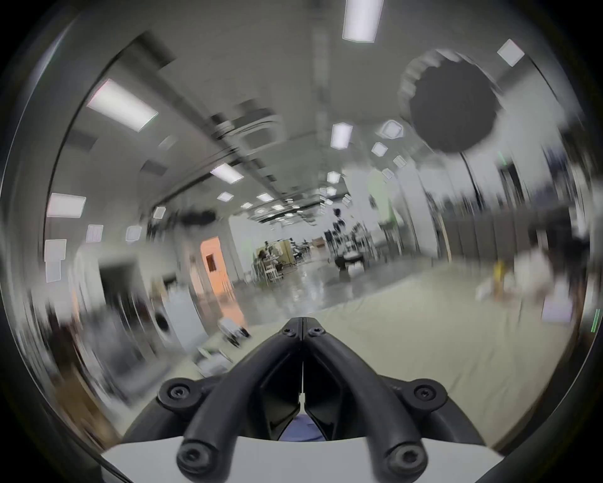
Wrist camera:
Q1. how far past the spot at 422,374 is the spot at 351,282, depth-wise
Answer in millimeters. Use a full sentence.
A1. The spot at 351,282 is farther from the camera than the spot at 422,374 by 2772 millimetres.

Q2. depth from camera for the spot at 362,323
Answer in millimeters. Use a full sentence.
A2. Relative to the camera, the spot at 362,323 sits at a depth of 801 millimetres.

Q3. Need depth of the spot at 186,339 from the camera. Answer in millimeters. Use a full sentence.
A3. The distance from the camera to the spot at 186,339 comes out to 2018 millimetres.

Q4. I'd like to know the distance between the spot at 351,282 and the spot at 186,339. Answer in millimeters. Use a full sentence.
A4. Between the spot at 351,282 and the spot at 186,339, the distance is 2915 millimetres.

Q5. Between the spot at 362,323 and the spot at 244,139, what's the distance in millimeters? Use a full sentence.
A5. The spot at 362,323 and the spot at 244,139 are 3712 millimetres apart.

